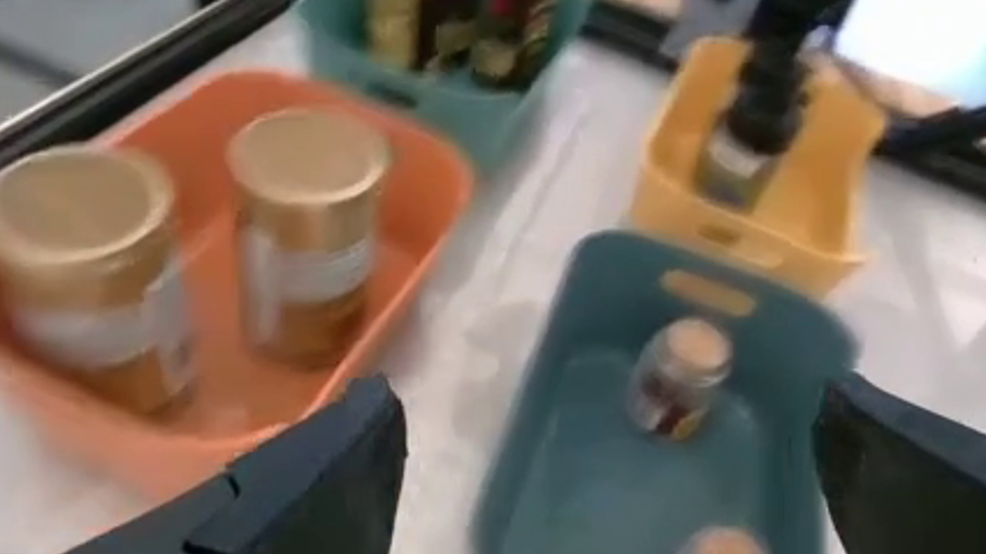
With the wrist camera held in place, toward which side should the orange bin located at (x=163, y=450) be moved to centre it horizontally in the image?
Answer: right
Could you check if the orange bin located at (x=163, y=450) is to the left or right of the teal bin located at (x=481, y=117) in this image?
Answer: left
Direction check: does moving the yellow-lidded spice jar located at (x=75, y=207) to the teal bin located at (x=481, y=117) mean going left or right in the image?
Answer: right
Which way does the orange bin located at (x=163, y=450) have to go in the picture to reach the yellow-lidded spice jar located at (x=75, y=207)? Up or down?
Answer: up
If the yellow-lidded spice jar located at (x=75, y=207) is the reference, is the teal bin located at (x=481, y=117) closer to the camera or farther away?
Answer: farther
